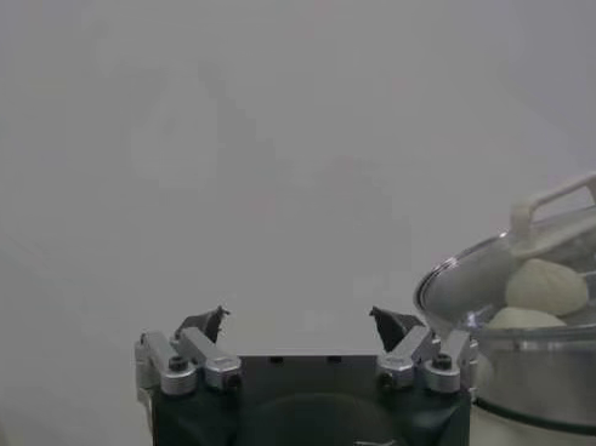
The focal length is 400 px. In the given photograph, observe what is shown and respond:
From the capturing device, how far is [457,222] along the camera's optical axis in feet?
2.222

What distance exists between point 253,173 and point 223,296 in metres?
0.201

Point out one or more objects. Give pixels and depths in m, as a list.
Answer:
- lidded steamer [567,350]: 0.261 m

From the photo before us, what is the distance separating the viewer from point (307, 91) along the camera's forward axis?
2.110 feet

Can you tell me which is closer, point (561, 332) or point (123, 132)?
point (561, 332)

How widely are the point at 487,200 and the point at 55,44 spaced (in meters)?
0.734

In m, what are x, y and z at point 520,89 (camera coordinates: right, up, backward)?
(0.365, 0.220, -0.680)

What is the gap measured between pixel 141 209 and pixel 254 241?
18.5cm

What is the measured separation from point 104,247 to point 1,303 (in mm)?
186

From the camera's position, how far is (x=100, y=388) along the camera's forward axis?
2.039 ft

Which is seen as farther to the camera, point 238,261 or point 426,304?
point 238,261

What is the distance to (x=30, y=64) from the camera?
1.949 feet

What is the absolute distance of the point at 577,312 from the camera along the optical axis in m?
0.396

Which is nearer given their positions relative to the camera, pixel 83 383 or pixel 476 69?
pixel 83 383

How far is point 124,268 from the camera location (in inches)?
24.31

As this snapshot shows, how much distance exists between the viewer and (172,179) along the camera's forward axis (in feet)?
2.039

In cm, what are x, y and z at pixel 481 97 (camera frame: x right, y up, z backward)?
(29.9, 20.5, -67.4)

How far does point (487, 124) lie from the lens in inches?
26.66
